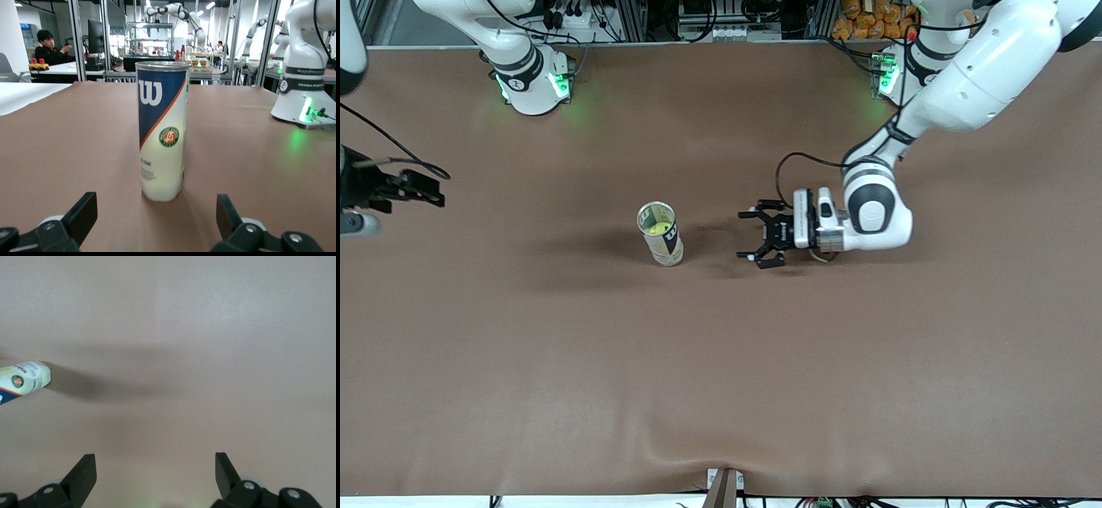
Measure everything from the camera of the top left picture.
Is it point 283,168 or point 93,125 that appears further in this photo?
point 93,125

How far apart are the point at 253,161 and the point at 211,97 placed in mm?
591

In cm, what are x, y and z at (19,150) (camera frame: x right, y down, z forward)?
(-35.0, 5.2, 47.1)

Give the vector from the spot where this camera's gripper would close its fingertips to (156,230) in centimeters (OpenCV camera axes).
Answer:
(-0.7, 7.7, 11.2)

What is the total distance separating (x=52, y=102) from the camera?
2.783 ft

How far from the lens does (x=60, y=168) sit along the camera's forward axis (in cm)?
40.7

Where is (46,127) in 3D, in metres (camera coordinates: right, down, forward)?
(-0.365, -0.001, 0.598)

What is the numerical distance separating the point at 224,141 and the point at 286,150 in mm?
154

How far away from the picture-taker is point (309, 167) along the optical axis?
0.435 m

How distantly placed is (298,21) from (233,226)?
0.737m

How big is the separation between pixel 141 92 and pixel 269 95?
1.014 meters

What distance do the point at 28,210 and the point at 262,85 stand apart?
138.9 cm

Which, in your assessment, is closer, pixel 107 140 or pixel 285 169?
pixel 285 169

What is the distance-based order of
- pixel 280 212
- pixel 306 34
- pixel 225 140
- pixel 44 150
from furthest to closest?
pixel 306 34, pixel 225 140, pixel 44 150, pixel 280 212

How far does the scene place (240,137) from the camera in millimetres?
576

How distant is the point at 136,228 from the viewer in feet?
0.911

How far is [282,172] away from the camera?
41.5 cm

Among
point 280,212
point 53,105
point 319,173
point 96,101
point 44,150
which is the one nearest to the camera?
point 280,212

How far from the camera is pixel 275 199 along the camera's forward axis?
33.7 cm

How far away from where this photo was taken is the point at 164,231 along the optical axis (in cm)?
27.5

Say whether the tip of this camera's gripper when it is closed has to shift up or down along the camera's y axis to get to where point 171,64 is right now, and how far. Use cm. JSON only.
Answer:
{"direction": "up", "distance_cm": 14.4}

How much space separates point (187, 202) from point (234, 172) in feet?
0.448

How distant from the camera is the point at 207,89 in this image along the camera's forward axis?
3.955 feet

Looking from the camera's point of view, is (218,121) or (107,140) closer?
(107,140)

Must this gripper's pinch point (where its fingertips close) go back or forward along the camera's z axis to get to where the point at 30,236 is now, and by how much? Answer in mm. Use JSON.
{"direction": "back", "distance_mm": 62}

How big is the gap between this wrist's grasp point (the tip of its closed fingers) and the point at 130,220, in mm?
152

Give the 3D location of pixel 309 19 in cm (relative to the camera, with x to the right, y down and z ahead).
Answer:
(41.0, -31.9, 59.2)
